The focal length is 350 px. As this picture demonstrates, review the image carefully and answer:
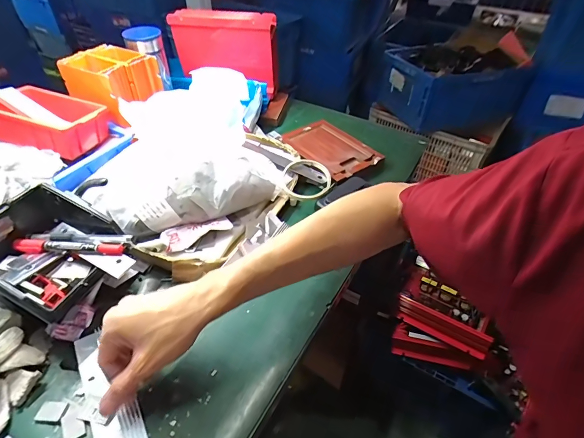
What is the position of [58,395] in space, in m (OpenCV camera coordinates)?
(-0.234, 0.177, 0.355)

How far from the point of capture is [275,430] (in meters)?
1.005

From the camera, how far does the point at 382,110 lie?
5.405 feet

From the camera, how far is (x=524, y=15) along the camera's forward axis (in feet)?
5.162

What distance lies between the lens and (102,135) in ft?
1.828

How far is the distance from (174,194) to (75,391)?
24.5 cm

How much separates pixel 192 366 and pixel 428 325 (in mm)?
566

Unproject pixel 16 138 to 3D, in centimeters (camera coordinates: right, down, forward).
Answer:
(-38.8, -11.3, 50.0)

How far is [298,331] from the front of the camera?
1.365ft

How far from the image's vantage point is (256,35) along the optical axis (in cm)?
67.0

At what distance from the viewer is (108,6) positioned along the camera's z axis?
154.7 centimetres

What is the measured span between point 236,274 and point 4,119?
16.63 inches

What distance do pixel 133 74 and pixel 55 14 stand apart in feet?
6.745

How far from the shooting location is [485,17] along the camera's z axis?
1.866 m

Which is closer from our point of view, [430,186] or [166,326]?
[166,326]

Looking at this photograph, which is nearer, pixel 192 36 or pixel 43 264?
pixel 43 264

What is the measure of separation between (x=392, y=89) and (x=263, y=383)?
1478 millimetres

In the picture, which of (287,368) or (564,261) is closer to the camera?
(564,261)

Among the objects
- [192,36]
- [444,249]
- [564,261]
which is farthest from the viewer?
[192,36]

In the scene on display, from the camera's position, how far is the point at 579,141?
0.216 meters

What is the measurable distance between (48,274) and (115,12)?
5.187 ft

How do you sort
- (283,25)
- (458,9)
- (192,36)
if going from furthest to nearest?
1. (458,9)
2. (283,25)
3. (192,36)

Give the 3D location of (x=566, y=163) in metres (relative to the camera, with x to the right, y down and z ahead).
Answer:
(0.169, -0.035, 0.219)
